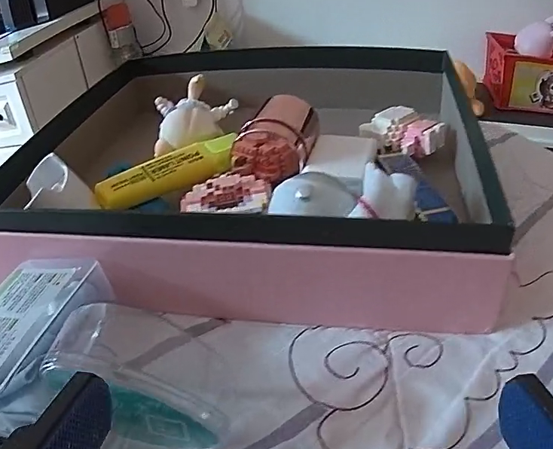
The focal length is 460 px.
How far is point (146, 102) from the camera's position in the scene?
1.325ft

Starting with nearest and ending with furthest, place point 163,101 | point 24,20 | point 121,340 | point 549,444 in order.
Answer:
point 549,444
point 121,340
point 163,101
point 24,20

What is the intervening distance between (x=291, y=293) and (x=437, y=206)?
9.8 cm

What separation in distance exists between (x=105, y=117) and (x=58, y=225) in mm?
181

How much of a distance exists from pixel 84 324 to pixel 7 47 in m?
0.995

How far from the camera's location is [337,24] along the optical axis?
1.248 m

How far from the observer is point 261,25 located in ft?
4.240

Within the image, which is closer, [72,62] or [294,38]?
[72,62]

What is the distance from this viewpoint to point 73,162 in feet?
1.040

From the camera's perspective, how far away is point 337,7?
1218 millimetres

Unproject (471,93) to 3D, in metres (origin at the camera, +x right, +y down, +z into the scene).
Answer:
(0.463, -0.321, 1.019)

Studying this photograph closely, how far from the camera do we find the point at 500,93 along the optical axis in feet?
3.531

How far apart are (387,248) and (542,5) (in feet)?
4.304

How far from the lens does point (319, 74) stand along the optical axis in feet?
1.212

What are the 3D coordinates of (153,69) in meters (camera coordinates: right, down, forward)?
(-0.111, -0.139, 0.392)

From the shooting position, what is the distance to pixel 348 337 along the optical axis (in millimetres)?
199

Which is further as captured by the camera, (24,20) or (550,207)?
(24,20)

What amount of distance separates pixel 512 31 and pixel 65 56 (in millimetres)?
1237

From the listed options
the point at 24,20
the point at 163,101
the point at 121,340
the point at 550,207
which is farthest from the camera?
the point at 24,20

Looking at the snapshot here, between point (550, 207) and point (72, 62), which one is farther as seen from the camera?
point (72, 62)

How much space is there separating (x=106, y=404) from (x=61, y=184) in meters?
0.167

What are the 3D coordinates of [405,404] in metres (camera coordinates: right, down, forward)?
(0.050, 0.070, 0.166)

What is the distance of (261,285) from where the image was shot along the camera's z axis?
198mm
